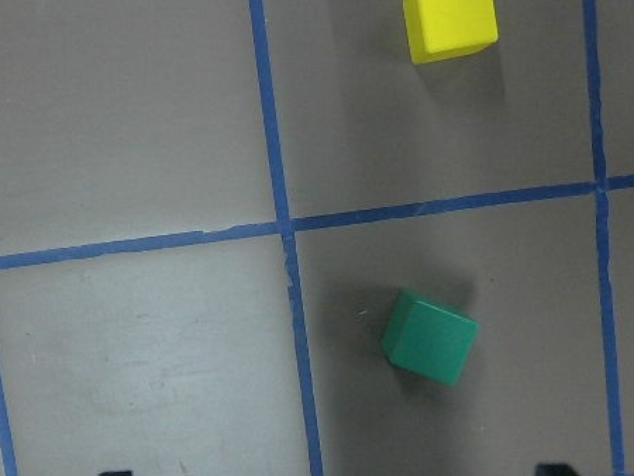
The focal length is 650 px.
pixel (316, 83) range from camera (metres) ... 0.487
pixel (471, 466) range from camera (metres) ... 0.526
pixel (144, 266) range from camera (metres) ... 0.491
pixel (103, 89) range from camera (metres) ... 0.476
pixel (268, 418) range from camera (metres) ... 0.511
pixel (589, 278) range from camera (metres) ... 0.517
